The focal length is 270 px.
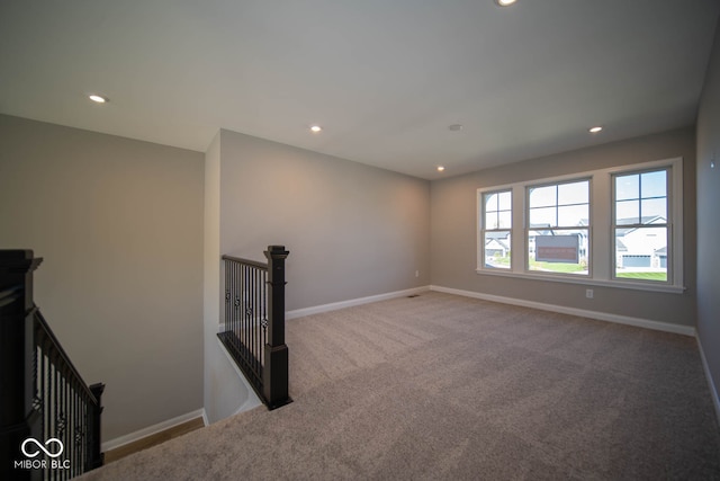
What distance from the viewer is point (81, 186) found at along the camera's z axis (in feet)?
10.4

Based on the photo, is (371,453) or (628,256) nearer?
(371,453)

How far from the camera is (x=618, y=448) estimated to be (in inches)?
58.0

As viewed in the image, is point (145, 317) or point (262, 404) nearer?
point (262, 404)

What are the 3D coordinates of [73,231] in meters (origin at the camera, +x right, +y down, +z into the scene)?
(-3.37, -0.11, 3.14)

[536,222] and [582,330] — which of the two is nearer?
[582,330]

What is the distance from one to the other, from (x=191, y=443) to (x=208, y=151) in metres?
3.59

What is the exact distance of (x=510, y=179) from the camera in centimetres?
466

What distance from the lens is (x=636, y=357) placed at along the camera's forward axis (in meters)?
2.57

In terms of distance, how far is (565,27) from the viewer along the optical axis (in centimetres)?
173

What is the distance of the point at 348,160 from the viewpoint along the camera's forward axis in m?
4.48

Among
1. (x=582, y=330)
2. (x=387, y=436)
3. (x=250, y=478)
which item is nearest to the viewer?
(x=250, y=478)

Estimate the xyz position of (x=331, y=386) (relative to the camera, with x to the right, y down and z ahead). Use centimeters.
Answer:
(-22, 114, 209)

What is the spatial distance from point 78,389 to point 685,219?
6189 millimetres

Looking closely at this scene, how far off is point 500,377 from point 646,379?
1.18 meters

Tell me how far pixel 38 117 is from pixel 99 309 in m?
2.23

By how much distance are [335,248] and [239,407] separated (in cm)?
241

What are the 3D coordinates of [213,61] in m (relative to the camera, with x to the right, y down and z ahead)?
(-1.14, -1.39, 2.08)

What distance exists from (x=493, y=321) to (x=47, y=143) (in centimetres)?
581

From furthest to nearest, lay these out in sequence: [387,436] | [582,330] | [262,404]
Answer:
[582,330] → [262,404] → [387,436]

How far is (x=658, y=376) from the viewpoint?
221 cm

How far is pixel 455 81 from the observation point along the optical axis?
233cm

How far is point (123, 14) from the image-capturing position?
1.64 m
